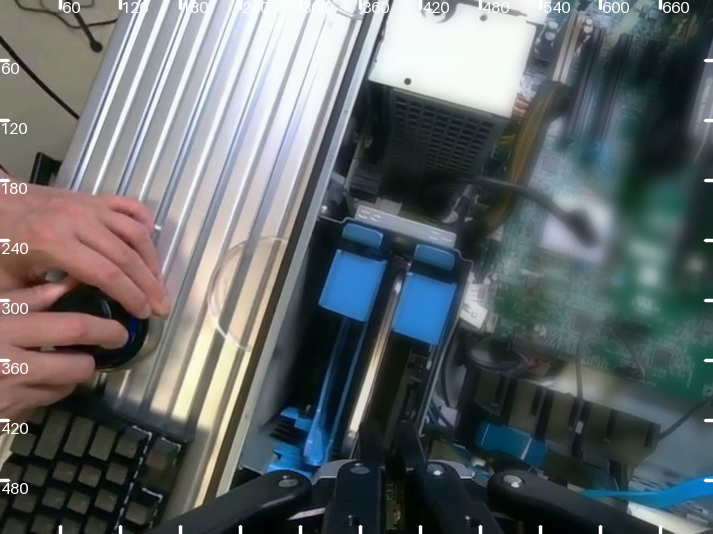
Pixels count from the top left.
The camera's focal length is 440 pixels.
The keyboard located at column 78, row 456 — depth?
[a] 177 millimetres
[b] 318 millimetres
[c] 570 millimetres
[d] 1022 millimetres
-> b
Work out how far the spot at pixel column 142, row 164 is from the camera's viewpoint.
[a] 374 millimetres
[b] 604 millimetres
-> a
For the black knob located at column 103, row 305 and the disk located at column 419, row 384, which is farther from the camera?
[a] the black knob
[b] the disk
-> a
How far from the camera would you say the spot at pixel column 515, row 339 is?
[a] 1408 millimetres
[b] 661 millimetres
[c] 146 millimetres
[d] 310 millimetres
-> d
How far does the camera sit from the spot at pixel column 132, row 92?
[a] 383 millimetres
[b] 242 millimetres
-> a
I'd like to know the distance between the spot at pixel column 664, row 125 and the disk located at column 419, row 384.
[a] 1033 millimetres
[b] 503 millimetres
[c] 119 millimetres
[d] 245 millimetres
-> d
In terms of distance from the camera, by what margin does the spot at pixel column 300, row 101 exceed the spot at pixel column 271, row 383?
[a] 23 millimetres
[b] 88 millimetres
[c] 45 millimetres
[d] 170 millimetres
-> d
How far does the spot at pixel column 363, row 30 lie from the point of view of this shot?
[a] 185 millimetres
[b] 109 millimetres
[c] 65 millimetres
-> a
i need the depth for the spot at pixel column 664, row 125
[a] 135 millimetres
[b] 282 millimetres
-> b
